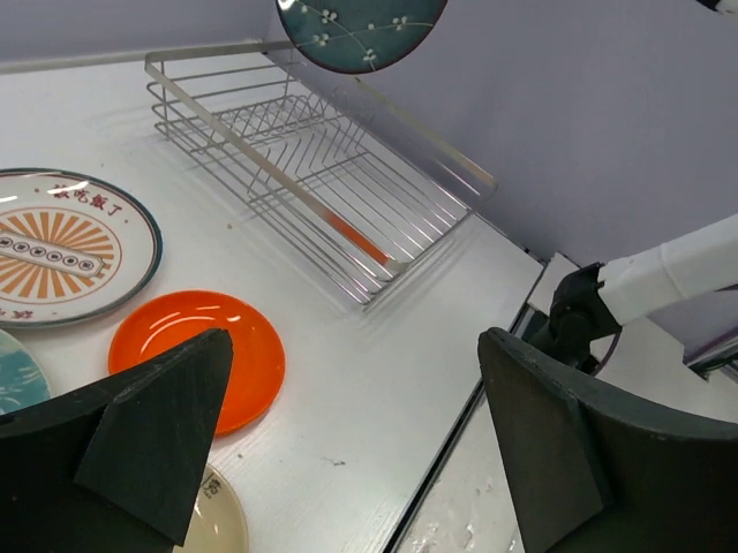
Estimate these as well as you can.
left or right the sunburst plate at x=58, y=249 = Left
gripper advance to level with the sunburst plate at x=58, y=249 = 0.217 m
